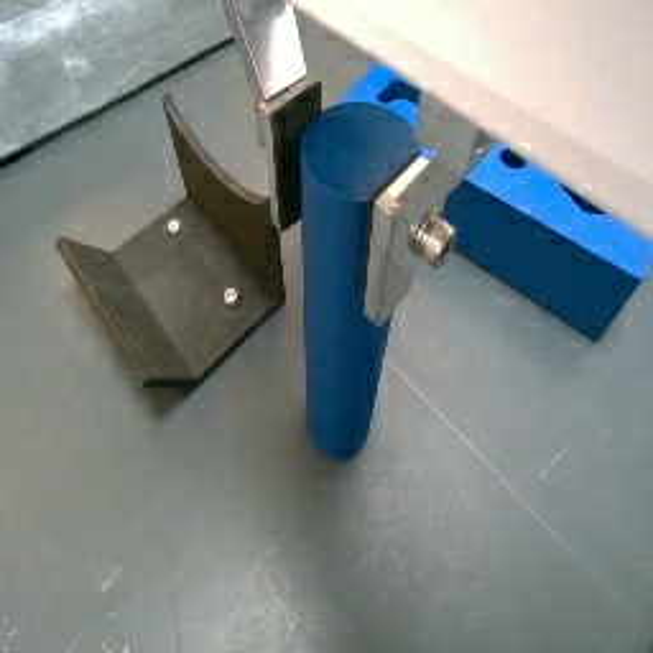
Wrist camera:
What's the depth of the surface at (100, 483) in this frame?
Roughly 23.3 cm.
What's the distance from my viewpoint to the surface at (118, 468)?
Roughly 23.8 cm.
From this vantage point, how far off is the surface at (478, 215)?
Roughly 28.4 cm.
